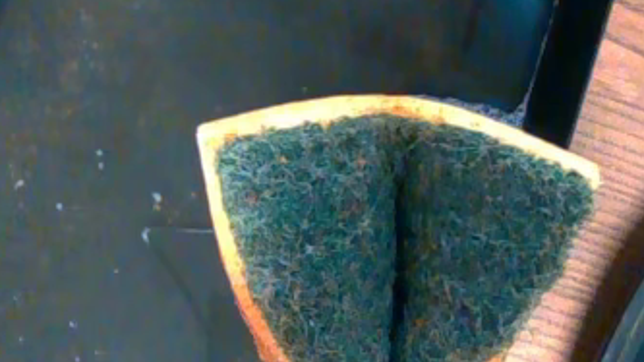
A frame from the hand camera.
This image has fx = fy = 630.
Prompt: Point (621, 186) and point (492, 268): which is further from the camera?
Response: point (621, 186)

Prompt: Could you check if point (122, 241) is closer to the camera than 40 centimeters? Reply YES or NO.
Response: YES

Prompt: Which is further into the scene, point (308, 142) or point (320, 39)?
Response: point (320, 39)

Prompt: What distance separates point (128, 99) from the camera?
Response: 20.7 centimeters

